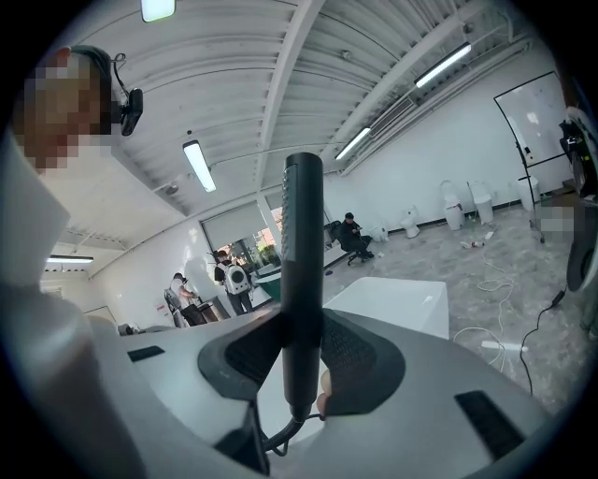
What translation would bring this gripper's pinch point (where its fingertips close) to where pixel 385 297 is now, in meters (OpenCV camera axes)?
(0.701, 0.418, 0.914)

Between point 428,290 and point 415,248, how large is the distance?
2.347 meters

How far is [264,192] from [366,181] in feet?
10.448

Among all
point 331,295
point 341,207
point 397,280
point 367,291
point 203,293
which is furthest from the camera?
point 341,207

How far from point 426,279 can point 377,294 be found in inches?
44.02

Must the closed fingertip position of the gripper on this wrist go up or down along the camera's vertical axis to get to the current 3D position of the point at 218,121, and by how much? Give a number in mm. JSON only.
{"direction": "up", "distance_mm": 1545}

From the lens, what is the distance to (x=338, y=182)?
458.6 centimetres

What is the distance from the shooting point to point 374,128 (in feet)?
8.366

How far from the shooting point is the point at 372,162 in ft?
11.967

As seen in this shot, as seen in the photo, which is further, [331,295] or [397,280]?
[331,295]

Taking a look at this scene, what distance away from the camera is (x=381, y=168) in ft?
11.449

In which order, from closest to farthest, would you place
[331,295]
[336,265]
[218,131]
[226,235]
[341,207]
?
[218,131] → [331,295] → [226,235] → [336,265] → [341,207]

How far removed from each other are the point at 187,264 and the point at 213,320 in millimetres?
1448

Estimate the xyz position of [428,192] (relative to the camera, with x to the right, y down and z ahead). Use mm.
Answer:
(3124, -1200, 2672)

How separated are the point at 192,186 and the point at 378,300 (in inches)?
131.62

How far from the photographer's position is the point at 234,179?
9.010 ft

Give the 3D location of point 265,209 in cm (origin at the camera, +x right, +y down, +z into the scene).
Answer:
(-96.9, -86.7, 371.9)

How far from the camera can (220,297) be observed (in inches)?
115.52

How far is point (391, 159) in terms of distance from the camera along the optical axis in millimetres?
3104

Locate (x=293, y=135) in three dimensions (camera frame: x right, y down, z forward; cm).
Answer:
(-14.0, -195.2, 224.4)

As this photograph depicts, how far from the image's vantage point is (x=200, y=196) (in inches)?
104.22

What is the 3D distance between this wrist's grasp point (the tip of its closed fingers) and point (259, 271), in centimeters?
373.9

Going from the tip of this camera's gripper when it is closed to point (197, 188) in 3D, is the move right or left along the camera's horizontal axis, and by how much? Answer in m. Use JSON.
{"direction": "left", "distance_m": 2.058}

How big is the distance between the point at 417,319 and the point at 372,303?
42.8 centimetres

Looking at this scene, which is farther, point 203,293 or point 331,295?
point 203,293

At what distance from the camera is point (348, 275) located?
114.76 inches

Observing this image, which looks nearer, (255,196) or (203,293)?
(203,293)
